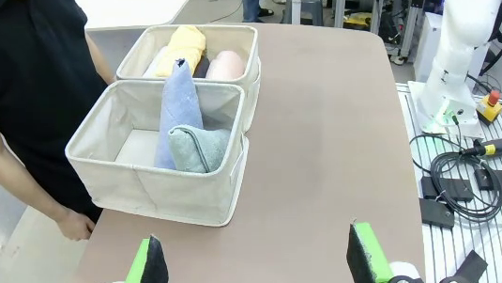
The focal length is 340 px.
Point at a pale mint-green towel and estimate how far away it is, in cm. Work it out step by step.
Position in the image: (197, 149)
Edges: (194, 172), (200, 128)
Apparent size = sqrt((200 - 194)^2 + (172 - 128)^2) = 44 px
True size ≈ 6.6 cm
Distance from the camera = focal length * true size / apparent size = 340 * 6.6 / 44 = 51.0 cm
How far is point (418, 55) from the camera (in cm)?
210.2
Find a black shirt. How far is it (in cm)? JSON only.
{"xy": [7, 60], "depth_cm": 52.6}
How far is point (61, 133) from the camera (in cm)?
69.6
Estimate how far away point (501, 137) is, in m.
0.800
